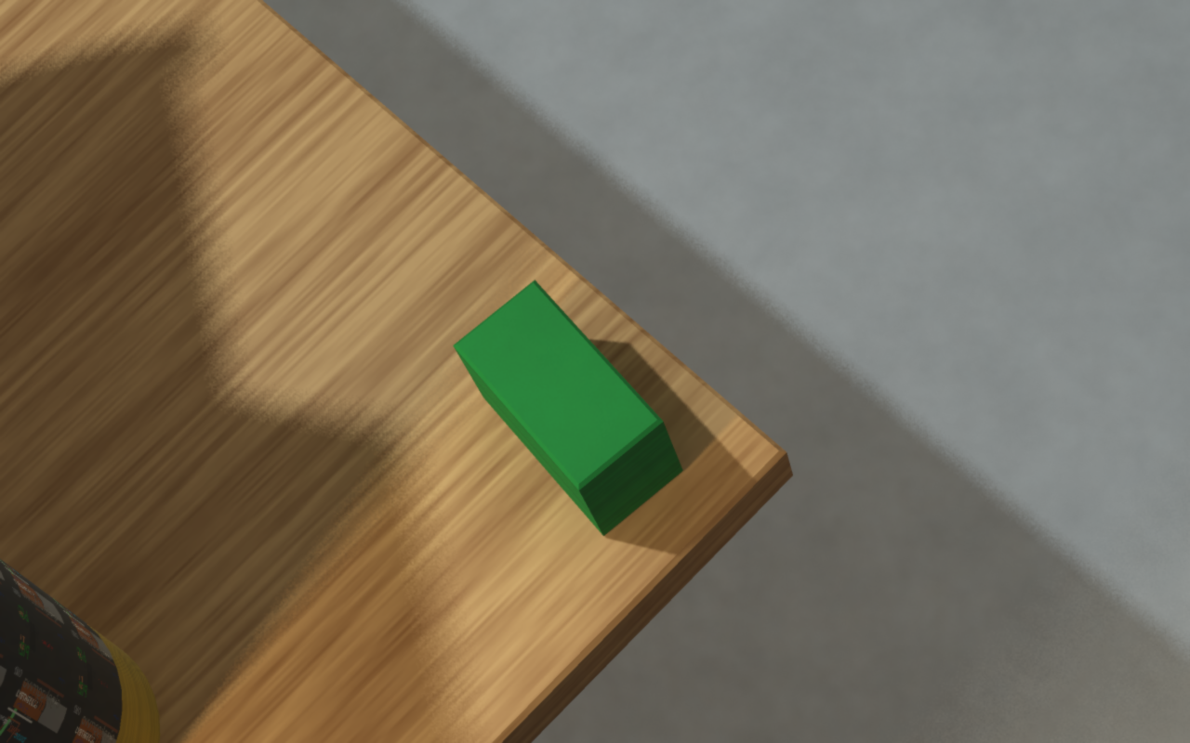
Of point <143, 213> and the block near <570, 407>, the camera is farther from point <143, 213>.
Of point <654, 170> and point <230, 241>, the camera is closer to point <230, 241>.
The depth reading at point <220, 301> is 930 mm.
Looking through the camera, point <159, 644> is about 877 mm away.
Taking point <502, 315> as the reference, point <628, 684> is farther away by 876 mm.
